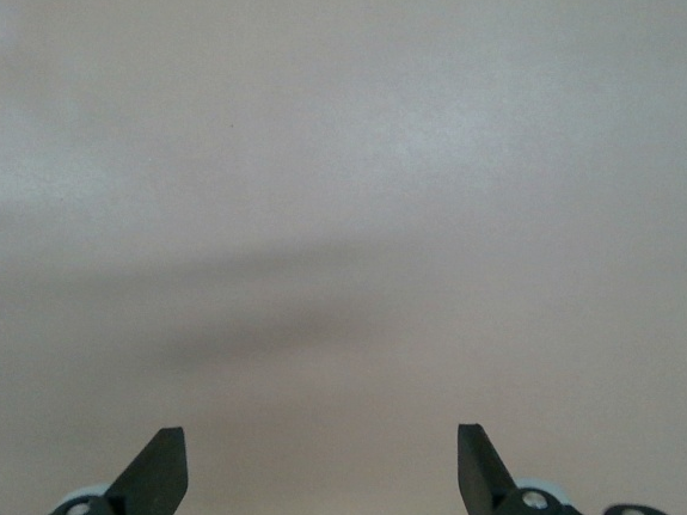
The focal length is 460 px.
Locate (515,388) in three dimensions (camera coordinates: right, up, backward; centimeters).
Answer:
(23.4, -17.9, -61.9)

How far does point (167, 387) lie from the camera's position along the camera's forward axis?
64.3 centimetres

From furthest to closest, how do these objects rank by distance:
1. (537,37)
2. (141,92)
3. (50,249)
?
1. (50,249)
2. (141,92)
3. (537,37)

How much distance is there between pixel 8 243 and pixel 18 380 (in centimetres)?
19.4

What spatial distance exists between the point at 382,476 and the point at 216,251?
0.388 metres

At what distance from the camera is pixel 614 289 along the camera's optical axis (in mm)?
591

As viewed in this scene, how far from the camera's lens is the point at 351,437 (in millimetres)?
640

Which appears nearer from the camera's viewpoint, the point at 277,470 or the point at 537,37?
the point at 537,37

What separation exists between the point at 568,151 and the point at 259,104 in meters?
0.387

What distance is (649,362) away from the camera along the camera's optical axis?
60.3 cm

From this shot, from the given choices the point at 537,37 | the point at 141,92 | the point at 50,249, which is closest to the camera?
the point at 537,37

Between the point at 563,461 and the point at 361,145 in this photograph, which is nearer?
the point at 361,145

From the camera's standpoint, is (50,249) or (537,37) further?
(50,249)

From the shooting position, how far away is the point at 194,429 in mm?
646

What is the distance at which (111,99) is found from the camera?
1.920 ft

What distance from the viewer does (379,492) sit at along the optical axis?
2.129ft

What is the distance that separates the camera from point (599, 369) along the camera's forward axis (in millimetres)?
609

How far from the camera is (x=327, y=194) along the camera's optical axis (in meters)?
0.592

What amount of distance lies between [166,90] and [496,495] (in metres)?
0.598

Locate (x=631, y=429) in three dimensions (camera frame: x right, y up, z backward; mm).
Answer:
(396, -237, -619)

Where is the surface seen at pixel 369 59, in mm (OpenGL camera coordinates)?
(32, 241, -561)

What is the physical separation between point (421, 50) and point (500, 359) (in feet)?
1.336

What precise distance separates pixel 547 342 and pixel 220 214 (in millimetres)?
464
